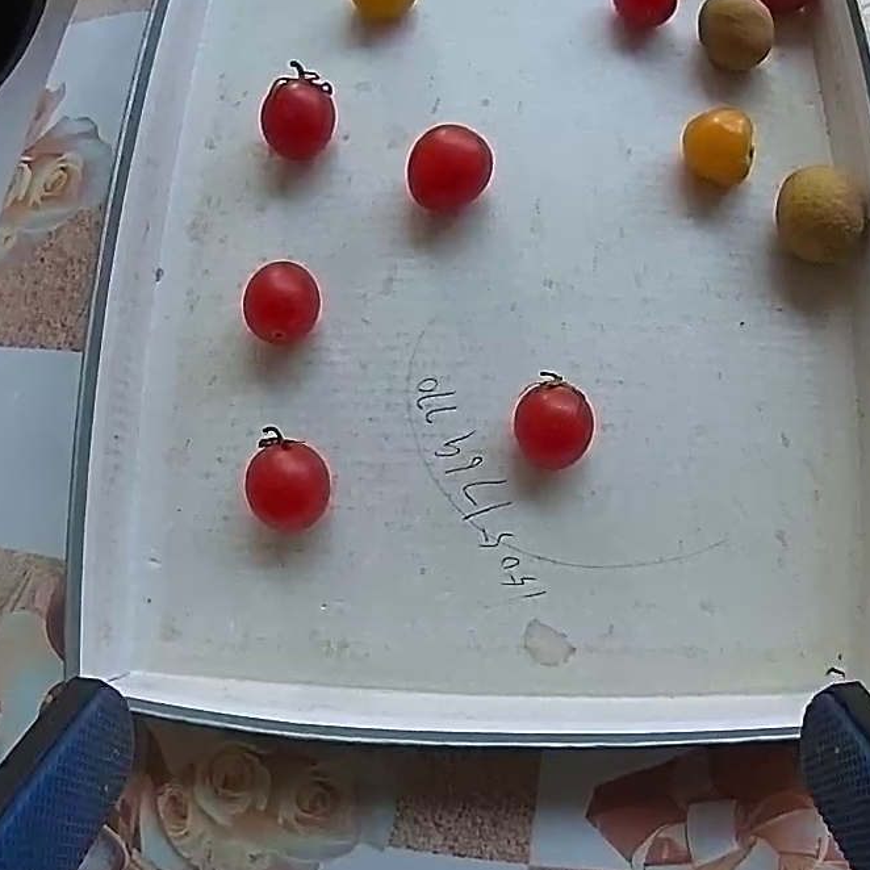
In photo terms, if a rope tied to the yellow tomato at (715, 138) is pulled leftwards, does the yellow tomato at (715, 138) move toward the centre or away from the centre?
toward the centre
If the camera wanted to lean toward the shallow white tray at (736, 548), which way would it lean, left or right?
right
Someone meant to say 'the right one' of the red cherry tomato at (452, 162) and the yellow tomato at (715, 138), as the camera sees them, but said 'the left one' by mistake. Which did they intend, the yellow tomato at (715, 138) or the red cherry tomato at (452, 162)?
the yellow tomato
